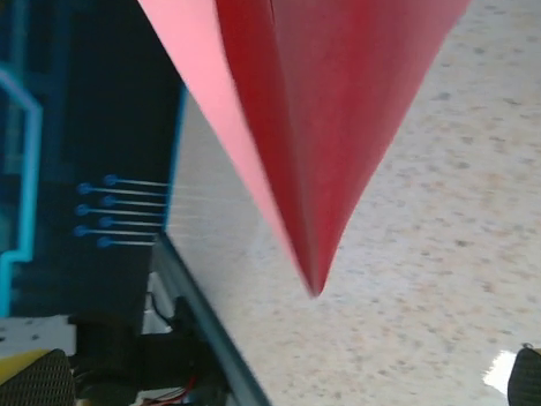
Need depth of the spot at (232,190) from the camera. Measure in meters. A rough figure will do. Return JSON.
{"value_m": 0.48}
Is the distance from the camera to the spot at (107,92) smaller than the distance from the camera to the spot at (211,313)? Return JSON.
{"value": false}
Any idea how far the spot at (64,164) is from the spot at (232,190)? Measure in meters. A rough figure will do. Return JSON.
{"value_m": 0.38}
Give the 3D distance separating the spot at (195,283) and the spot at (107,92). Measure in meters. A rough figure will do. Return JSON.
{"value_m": 0.35}
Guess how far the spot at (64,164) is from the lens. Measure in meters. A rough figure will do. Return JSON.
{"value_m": 0.72}
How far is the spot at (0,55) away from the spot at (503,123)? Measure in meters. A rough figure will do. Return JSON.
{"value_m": 0.69}
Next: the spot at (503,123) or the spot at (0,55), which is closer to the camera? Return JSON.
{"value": "spot at (503,123)"}
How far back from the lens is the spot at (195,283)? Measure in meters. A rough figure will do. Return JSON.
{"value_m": 0.59}
